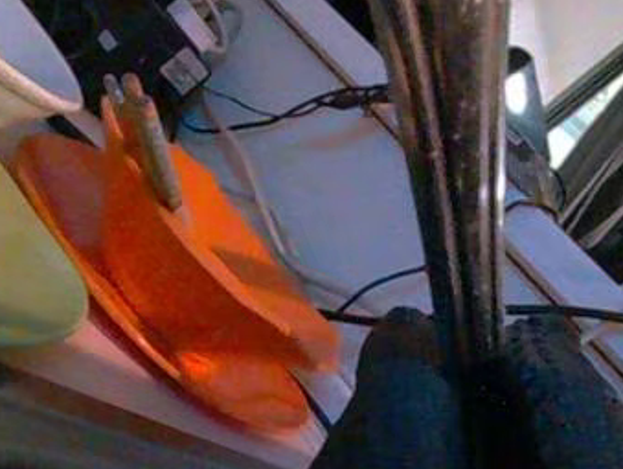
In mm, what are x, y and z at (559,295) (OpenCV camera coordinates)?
(181, 44, 518)

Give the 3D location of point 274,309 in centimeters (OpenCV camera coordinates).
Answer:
(-2.4, 5.1, 49.8)

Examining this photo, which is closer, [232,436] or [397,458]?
[397,458]

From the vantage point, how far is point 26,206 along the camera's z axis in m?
0.345

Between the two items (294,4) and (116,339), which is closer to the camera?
(116,339)

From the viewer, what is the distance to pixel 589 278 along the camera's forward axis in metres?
0.512

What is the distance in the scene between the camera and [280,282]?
517 millimetres

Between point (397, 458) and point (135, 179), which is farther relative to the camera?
point (135, 179)

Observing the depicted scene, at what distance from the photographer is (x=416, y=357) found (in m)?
0.082

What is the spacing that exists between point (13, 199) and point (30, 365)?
9.2 centimetres

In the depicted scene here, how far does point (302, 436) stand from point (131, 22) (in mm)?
408

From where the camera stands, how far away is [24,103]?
0.772 ft

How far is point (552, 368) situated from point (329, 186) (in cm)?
58.9

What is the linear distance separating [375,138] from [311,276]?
0.146 metres

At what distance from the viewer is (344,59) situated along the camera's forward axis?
28.25 inches

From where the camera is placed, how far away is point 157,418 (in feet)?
1.111

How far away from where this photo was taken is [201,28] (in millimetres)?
734

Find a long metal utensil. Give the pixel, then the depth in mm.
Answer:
[445,72], 70 mm
